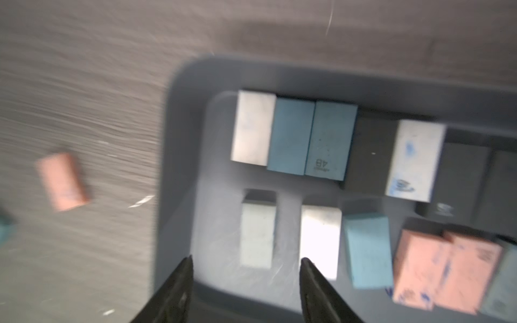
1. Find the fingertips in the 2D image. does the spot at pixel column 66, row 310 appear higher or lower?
In the 2D image, the spot at pixel column 66, row 310 appears lower than the fingertips.
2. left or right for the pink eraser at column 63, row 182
Should be left.
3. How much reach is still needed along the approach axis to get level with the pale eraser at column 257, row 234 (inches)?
Approximately 1.3 in.
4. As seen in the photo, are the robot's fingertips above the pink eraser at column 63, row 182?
No.
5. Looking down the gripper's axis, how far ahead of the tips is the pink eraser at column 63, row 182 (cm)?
About 6.9 cm along the axis.
